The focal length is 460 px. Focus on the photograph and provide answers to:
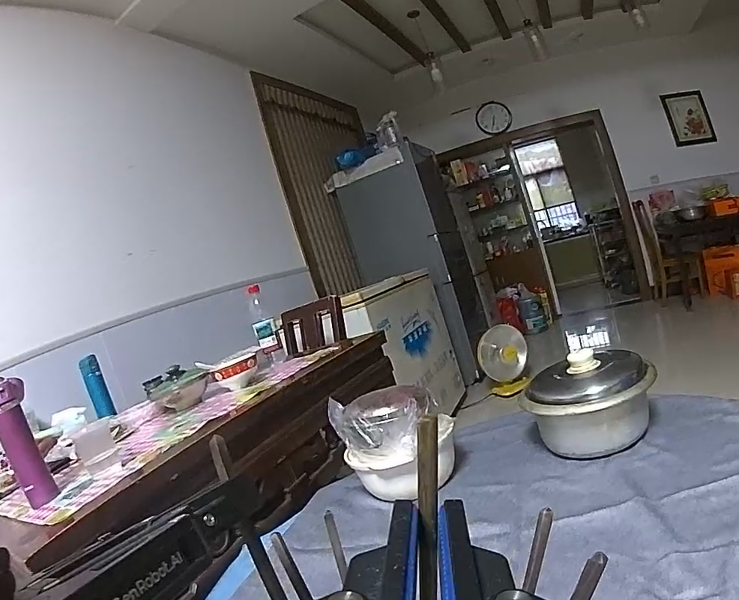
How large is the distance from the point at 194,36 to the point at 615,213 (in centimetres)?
420.0

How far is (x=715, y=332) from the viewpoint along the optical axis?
8.105 ft

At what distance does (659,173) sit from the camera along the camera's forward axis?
12.616 ft

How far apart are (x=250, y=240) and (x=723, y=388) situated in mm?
2560

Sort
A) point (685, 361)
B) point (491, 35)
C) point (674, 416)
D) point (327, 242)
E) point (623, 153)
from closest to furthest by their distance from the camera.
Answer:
point (674, 416) → point (685, 361) → point (327, 242) → point (491, 35) → point (623, 153)

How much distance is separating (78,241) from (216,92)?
4.602 ft

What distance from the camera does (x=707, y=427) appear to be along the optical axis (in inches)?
20.49

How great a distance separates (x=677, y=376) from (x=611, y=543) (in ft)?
7.089

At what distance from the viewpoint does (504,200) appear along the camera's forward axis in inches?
185.95

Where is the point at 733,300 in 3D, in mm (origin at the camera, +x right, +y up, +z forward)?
(3032, 157, 3014)

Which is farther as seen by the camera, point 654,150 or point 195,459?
point 654,150

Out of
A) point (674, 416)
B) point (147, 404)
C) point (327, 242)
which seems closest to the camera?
point (674, 416)

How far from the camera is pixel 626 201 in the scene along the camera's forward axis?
4.063 m

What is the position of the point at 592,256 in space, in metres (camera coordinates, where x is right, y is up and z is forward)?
(2.399, 0.556, 4.620)

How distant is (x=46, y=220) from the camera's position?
1.400 metres

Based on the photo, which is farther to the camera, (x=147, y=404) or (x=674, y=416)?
(x=147, y=404)

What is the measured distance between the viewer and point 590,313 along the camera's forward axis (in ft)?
13.853

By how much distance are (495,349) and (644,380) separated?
2221 mm

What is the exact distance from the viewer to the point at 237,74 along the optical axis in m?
2.704

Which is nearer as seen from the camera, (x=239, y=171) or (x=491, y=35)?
(x=239, y=171)

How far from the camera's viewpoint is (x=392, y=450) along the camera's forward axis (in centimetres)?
62.9

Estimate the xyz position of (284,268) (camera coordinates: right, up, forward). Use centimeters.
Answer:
(-49.6, 19.2, 266.7)

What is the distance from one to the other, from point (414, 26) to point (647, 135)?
8.302 ft
